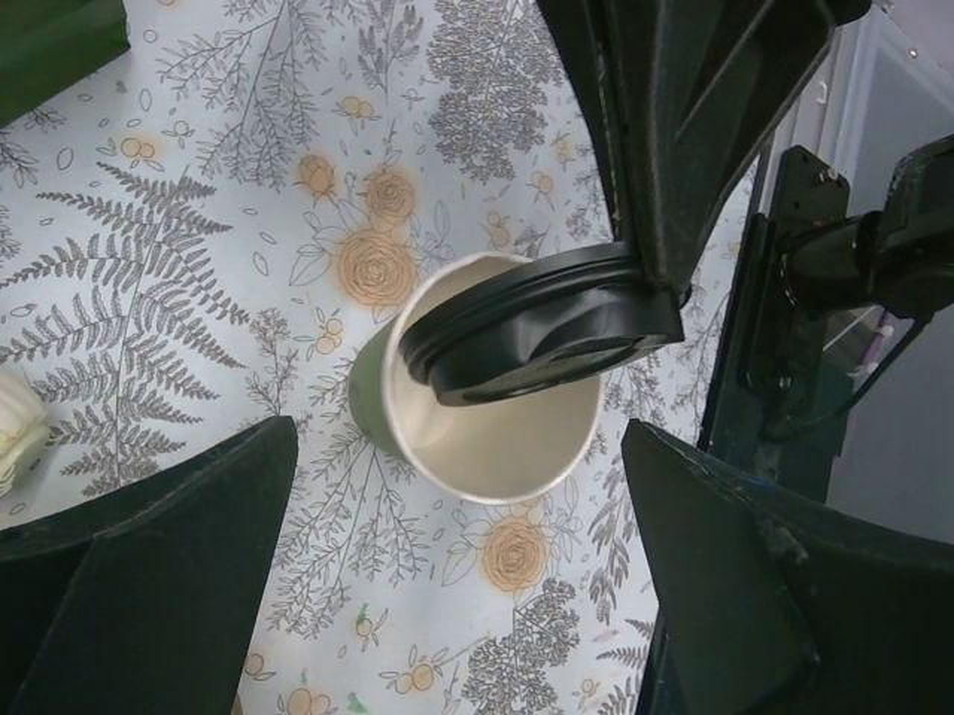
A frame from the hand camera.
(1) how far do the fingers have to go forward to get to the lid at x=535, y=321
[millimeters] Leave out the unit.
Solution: 21
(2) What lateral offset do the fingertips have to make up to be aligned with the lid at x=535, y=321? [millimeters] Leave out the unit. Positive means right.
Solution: +19
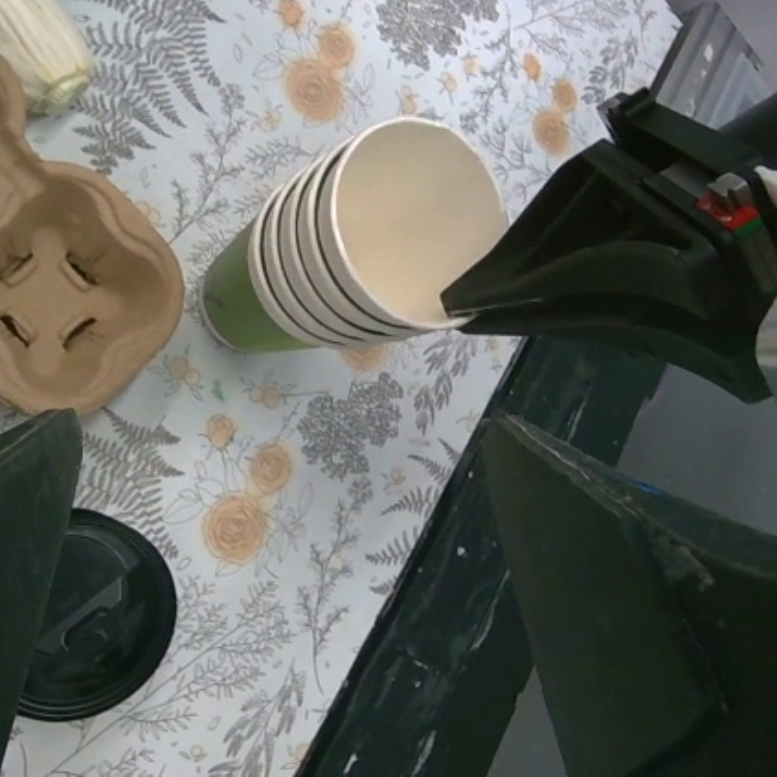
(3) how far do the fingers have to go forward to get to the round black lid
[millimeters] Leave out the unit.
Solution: 35
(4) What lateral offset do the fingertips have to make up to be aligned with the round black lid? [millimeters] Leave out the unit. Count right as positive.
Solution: -92
